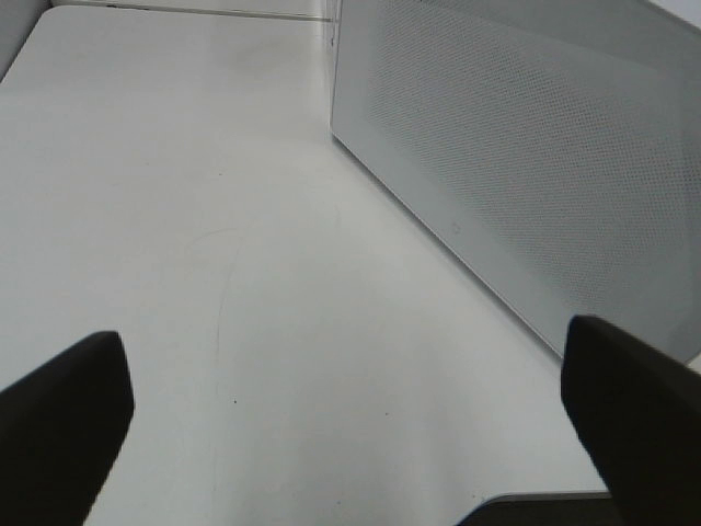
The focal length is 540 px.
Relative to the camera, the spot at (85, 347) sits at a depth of 10.6cm.
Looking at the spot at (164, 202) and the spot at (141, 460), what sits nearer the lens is the spot at (141, 460).
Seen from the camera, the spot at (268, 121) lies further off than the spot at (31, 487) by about 47.7cm.
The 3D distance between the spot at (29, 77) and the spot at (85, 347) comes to 58.5cm.
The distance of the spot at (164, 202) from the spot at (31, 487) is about 41.6cm.
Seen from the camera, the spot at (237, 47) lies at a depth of 64.8cm.
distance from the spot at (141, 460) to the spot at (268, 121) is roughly 34.6cm
